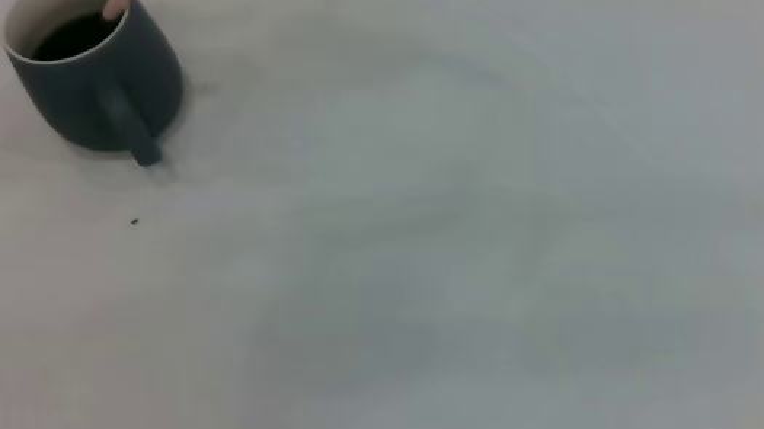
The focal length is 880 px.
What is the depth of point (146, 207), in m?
0.574
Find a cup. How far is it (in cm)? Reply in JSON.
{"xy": [111, 99], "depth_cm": 54.0}
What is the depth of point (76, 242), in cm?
56.3
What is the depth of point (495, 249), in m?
0.549
